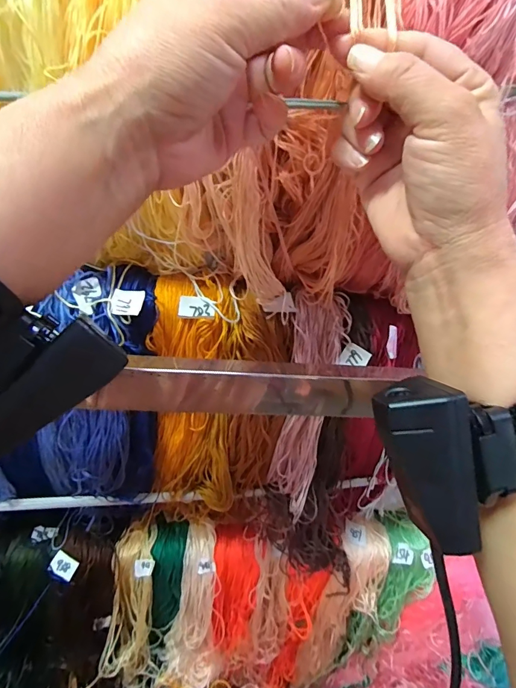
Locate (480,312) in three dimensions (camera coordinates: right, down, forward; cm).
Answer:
(9.7, -1.4, 17.7)

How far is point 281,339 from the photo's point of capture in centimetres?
31.2

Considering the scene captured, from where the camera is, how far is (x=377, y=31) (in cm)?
16.9

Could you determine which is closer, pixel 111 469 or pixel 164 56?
pixel 164 56

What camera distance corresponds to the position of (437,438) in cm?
15.9

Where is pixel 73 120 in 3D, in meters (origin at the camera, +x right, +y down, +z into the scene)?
(-0.064, -0.078, 0.141)

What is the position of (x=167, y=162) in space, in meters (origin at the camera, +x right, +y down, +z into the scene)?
(-0.037, -0.074, 0.167)

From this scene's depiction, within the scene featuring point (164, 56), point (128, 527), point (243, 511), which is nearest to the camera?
point (164, 56)

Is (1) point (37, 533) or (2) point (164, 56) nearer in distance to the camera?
(2) point (164, 56)

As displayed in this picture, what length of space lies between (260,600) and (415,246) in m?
0.430

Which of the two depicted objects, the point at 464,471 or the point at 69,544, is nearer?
the point at 464,471

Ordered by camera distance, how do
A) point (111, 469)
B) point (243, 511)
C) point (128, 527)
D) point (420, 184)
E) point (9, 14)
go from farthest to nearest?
point (128, 527) → point (243, 511) → point (111, 469) → point (9, 14) → point (420, 184)

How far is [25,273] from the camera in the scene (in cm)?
14.5

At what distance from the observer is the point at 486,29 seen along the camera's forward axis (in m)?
0.212

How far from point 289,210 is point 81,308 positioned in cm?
16.0

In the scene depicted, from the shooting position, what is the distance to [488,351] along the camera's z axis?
176 millimetres

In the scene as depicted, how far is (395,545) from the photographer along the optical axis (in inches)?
18.70

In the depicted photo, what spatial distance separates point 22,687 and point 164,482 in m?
0.360

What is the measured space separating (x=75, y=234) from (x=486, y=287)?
170mm

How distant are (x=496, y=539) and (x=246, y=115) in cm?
22.9

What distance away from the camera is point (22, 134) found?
0.134m

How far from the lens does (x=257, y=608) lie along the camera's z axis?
0.451 meters

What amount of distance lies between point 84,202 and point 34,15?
14.0 cm
